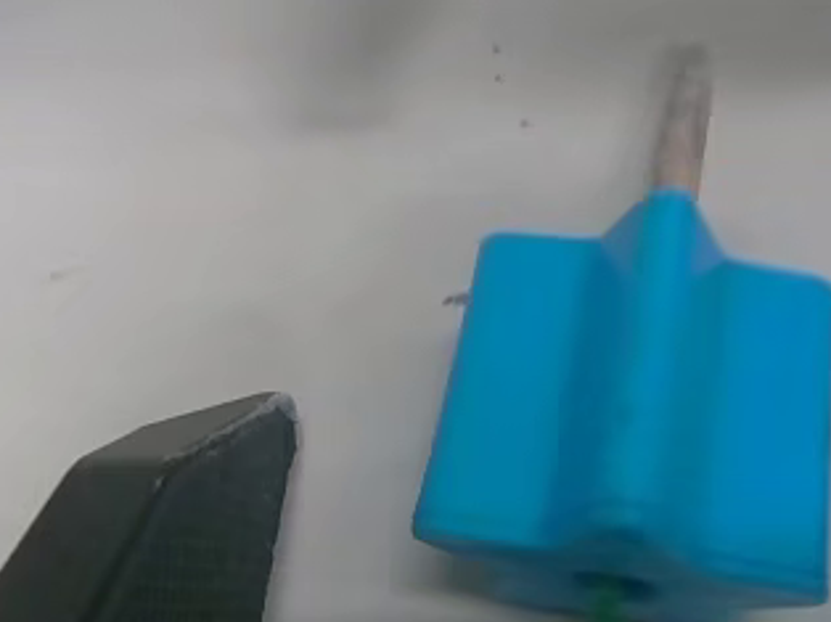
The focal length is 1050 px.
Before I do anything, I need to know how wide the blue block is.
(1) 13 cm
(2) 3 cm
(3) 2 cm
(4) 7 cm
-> 2
